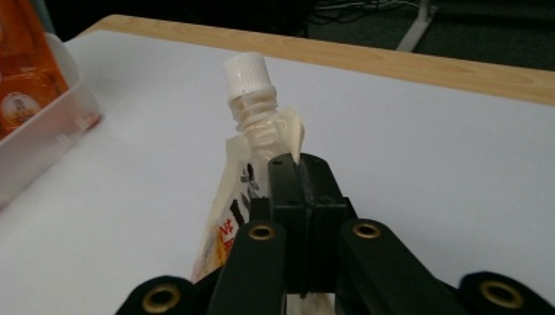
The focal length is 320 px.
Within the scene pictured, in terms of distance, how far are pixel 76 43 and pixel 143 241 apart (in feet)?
1.419

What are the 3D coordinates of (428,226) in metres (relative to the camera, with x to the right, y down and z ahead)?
(0.101, 0.046, 0.214)

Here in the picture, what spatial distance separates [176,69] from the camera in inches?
15.76

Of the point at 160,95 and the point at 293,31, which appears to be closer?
the point at 160,95

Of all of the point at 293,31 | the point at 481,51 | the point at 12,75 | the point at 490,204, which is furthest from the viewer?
the point at 293,31

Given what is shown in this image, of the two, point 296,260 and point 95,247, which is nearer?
point 296,260

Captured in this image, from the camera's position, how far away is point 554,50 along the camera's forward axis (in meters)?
1.289

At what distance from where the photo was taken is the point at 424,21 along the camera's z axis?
1.527 m

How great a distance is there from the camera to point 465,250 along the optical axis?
0.200 metres

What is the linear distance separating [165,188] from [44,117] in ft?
0.474

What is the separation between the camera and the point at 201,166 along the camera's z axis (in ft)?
0.935

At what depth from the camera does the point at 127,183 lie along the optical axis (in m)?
0.288

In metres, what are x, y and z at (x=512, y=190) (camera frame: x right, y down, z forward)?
(0.161, 0.023, 0.220)

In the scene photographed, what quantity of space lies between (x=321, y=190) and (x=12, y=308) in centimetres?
27.2

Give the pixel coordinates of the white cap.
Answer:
(248, 73)

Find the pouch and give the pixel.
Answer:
[233,201]

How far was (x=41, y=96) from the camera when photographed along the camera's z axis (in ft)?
1.043

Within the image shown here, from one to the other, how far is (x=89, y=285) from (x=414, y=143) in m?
0.274

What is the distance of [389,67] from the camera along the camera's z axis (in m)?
0.354
